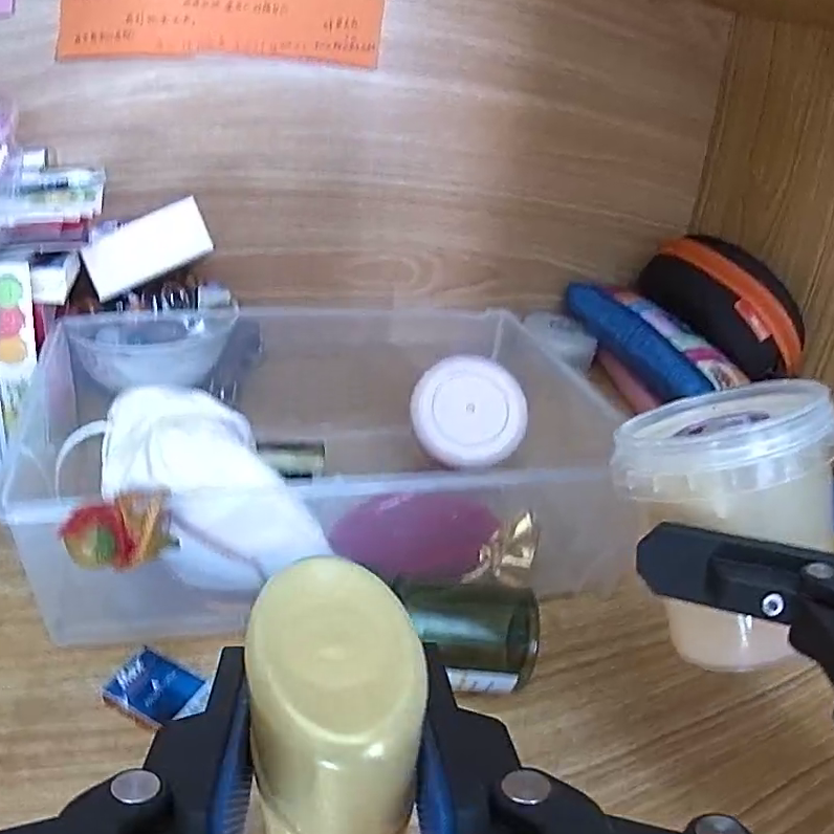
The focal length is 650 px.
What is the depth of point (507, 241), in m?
0.469
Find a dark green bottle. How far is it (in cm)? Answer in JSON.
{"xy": [469, 643], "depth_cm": 22.2}
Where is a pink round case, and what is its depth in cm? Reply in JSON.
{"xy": [467, 411], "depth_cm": 32.2}
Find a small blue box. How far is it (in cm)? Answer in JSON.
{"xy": [152, 685], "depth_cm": 22.0}
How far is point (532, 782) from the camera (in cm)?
7.8
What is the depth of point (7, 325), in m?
0.290
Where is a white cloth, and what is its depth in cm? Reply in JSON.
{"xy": [198, 476], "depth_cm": 19.8}
